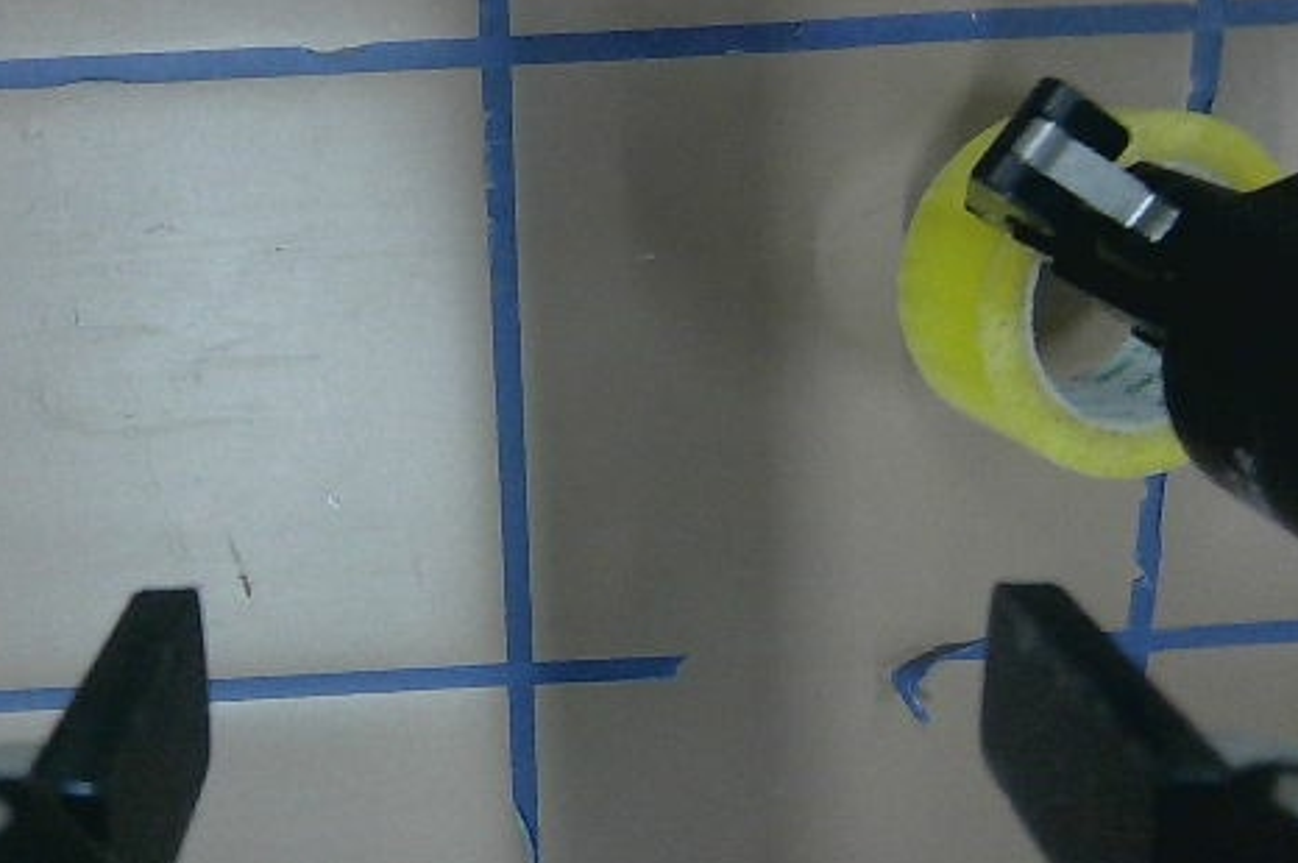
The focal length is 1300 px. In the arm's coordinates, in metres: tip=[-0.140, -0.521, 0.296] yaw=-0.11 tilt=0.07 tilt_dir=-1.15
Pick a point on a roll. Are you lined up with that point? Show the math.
Roll: pixel (967, 282)
Going straight down, the gripper lands at: (519, 181)
Error right in the picture ≈ 0.129 m
Error up in the picture ≈ -0.019 m
Picture right, in the arm's axes = (cos(yaw), sin(yaw)) = (cos(-0.11), sin(-0.11)) = (0.994, -0.110)
Picture up, in the arm's axes = (-sin(yaw), cos(yaw)) = (0.110, 0.994)
Move = error right × picture right + error up × picture up = 0.129 × (0.994, -0.110) + (-0.019) × (0.110, 0.994) = (0.126, -0.033) m
Target = tip + move = (-0.140, -0.521) + (0.126, -0.033) = (-0.014, -0.554) m
Length of the move = √(0.126² + (-0.033)²) = 0.130 m
Lined up (within 0.02 m)? 0.130 ≥ 0.02, so no
